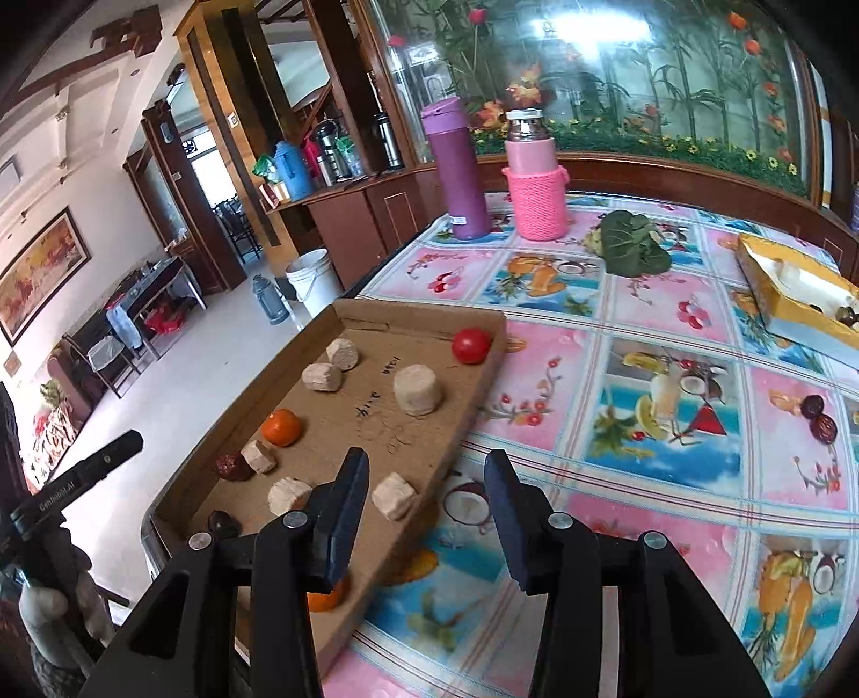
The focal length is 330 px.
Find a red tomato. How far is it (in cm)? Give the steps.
Pixel: (471, 345)
Edge pixels: (451, 346), (491, 346)
Apparent size = 491 − 451 = 40 px
Actual size ≈ 3.3 cm
Depth = focal length × actual size / apparent size = 330 × 3.3 / 40 = 27.2 cm
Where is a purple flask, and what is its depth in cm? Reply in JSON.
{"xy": [457, 172], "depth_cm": 41.2}
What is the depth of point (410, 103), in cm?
111.3
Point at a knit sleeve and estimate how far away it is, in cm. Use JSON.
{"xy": [537, 186], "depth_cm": 36.1}
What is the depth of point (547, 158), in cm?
33.7
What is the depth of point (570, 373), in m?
0.25
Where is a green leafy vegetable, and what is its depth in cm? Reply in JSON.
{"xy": [634, 242], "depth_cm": 30.9}
